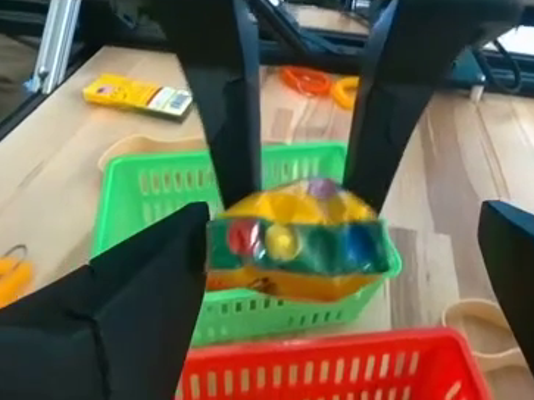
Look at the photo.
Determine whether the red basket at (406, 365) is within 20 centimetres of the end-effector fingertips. Yes
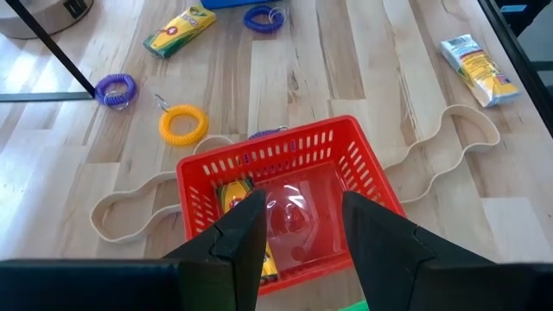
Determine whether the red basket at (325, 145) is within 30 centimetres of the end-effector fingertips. Yes
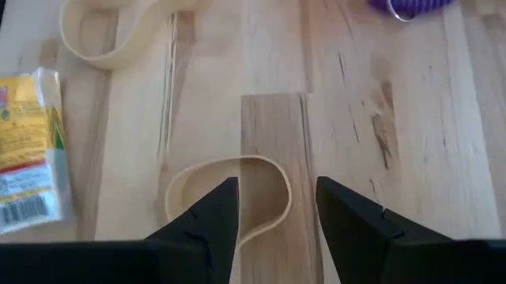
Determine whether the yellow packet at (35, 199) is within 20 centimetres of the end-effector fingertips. Yes
